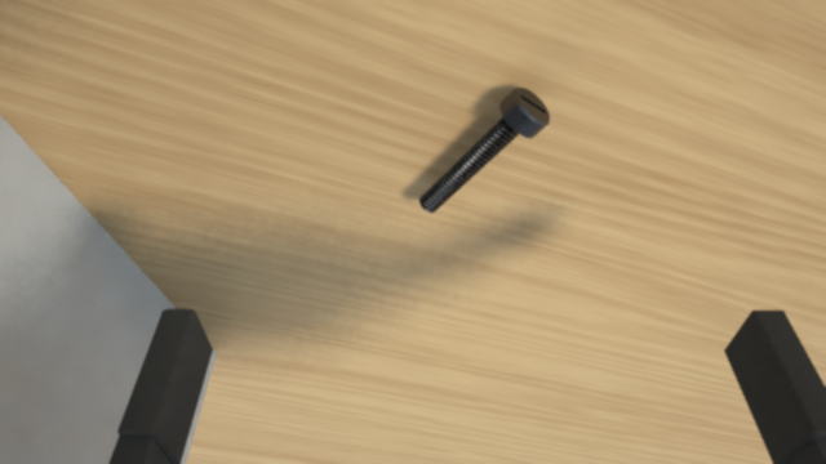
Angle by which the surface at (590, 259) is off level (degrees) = 0
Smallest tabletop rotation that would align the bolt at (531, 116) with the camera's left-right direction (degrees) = 55
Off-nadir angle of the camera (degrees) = 50
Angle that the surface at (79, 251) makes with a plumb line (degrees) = 0
